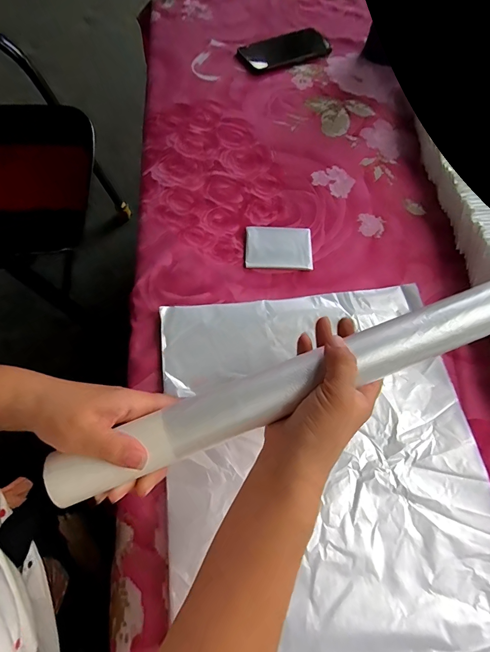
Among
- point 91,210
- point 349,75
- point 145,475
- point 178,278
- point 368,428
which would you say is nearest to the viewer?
point 145,475

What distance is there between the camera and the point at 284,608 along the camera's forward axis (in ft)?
0.680

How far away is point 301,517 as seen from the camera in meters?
0.218

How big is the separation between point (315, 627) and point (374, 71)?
0.760 meters

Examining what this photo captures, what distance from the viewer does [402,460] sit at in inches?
13.28

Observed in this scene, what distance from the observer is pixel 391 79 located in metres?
0.559

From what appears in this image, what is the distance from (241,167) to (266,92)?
0.541 feet

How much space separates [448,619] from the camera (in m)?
0.288

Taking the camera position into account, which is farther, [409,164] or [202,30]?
[202,30]

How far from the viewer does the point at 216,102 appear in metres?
0.541

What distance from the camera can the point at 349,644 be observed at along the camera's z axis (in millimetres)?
280

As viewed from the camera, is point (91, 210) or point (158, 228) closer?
point (158, 228)

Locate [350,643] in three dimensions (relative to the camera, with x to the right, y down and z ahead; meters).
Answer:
(0.087, 0.262, 0.280)

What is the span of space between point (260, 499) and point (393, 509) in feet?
0.551

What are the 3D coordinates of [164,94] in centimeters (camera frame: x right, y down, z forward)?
(-13.0, -37.6, 55.1)

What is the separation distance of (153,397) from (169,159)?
38.5 centimetres

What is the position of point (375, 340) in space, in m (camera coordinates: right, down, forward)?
(0.102, 0.011, 0.267)

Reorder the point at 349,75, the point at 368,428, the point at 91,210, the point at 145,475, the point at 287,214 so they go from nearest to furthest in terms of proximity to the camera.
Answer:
the point at 145,475 < the point at 368,428 < the point at 287,214 < the point at 349,75 < the point at 91,210

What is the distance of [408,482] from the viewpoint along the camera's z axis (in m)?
0.330

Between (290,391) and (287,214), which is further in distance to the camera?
(287,214)

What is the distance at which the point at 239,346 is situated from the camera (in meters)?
0.374

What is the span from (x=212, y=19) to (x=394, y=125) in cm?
39.9

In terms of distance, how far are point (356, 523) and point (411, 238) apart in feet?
1.164
